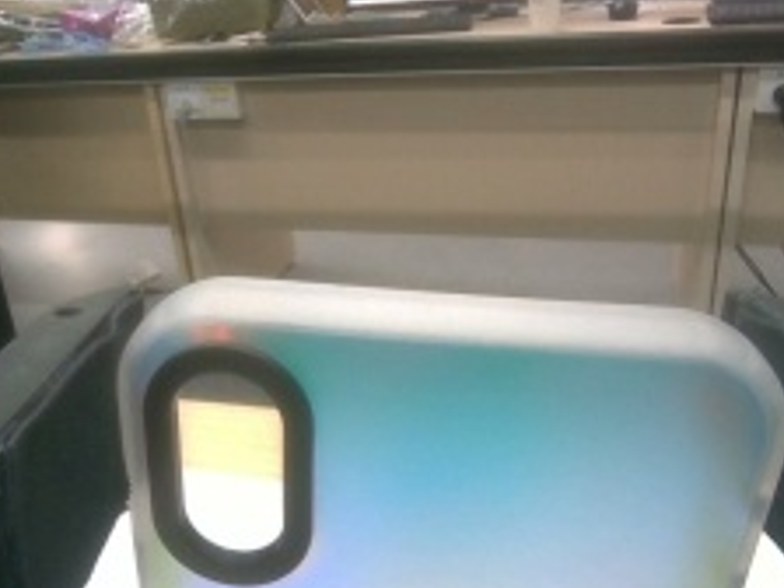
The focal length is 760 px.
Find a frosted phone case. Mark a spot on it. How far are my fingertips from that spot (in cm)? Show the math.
Where the fingertips would meet: at (421, 322), depth ≈ 11.2 cm
Frosted phone case: at (533, 442), depth ≈ 8.2 cm
Ahead = object depth - fingertip depth = 8.2 - 11.2 = -3.0 cm
Right of the fingertips ≈ 1.0 cm
Down from the fingertips ≈ 1.1 cm
Total distance = √(ahead² + right² + down²) = √((-3.0)² + 1.0² + 1.1²) = 3.3 cm
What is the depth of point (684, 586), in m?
0.086
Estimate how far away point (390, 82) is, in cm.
156.4
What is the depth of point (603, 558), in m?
0.086
